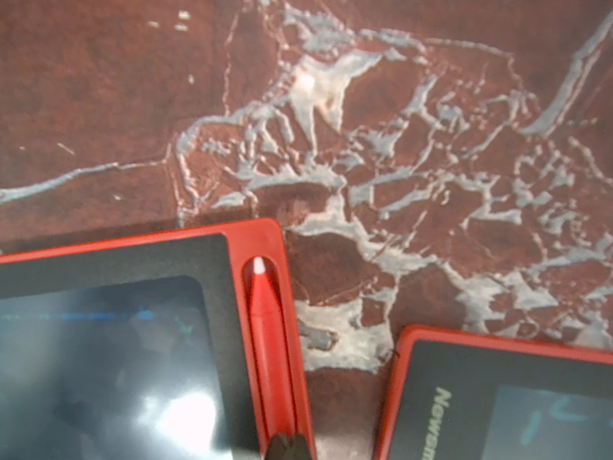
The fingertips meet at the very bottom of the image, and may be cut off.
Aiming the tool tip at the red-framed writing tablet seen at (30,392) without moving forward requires 7.9 cm left and 1.1 cm up.
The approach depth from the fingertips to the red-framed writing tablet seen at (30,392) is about 1.0 cm.
